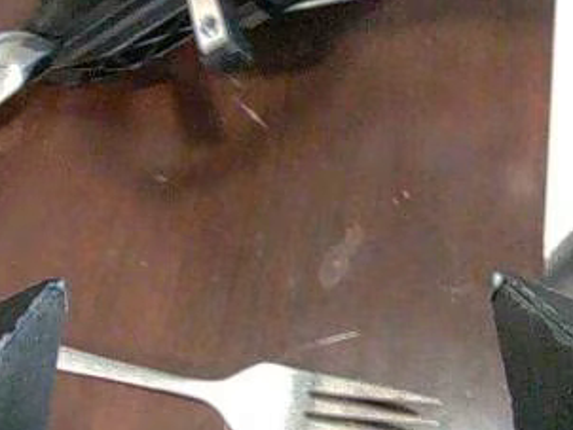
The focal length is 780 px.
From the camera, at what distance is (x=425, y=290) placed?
23.4 cm

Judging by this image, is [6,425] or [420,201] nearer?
[6,425]

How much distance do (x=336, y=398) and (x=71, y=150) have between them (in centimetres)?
11.7

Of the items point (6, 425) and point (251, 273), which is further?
point (251, 273)

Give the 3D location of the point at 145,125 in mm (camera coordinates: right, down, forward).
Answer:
(-48, -30, 257)

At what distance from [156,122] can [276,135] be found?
40 mm

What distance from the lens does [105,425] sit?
0.21 m

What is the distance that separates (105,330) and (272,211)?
63mm

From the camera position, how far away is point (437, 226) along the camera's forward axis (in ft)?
0.80

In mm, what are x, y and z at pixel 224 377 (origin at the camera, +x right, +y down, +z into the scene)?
(-18, 46, 221)

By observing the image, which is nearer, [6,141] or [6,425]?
[6,425]

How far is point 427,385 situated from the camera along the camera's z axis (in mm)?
223

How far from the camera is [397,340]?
0.23m

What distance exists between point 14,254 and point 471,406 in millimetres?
143

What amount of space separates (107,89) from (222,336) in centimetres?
9.7

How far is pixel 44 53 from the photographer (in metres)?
0.26

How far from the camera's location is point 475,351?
0.23 m

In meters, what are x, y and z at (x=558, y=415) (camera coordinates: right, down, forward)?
(0.030, 0.023, 0.091)

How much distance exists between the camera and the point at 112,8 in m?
0.25

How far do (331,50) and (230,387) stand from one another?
0.12 meters

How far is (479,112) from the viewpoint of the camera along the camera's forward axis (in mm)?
260
